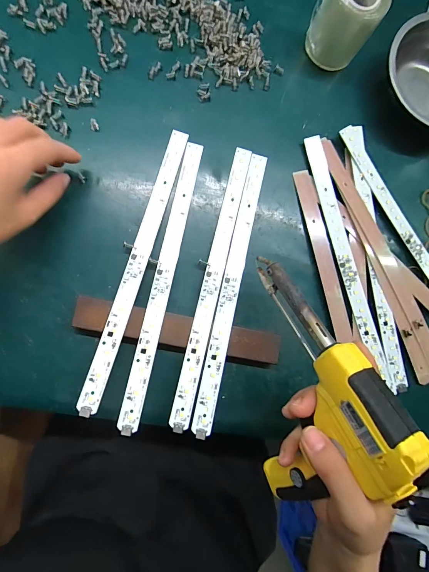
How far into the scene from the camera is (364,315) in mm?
327

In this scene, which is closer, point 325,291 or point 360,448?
point 360,448

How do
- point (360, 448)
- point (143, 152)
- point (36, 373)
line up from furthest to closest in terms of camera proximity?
point (143, 152) → point (36, 373) → point (360, 448)

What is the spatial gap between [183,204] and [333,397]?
0.222 metres

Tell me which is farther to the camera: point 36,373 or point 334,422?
point 36,373

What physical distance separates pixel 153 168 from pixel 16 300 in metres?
0.184

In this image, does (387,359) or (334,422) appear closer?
(334,422)

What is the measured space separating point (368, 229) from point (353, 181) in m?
0.056

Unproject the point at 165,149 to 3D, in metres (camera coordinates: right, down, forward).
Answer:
(-0.051, -0.141, 0.320)

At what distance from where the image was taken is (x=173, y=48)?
33.0 centimetres

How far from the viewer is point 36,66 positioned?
1.016 ft

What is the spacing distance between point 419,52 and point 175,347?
0.421 meters

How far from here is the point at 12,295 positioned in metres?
0.290

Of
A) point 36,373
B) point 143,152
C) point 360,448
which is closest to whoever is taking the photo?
point 360,448

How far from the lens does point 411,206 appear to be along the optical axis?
0.358m

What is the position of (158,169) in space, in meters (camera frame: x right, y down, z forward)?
(-0.058, -0.120, 0.317)

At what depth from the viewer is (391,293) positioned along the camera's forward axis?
331 mm

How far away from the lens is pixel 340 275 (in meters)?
0.332

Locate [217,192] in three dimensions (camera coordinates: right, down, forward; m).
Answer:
(0.003, -0.099, 0.325)

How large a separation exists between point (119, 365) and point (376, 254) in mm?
287

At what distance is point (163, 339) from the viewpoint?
0.288m

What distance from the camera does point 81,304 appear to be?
0.281m

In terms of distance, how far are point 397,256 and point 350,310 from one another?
0.288ft
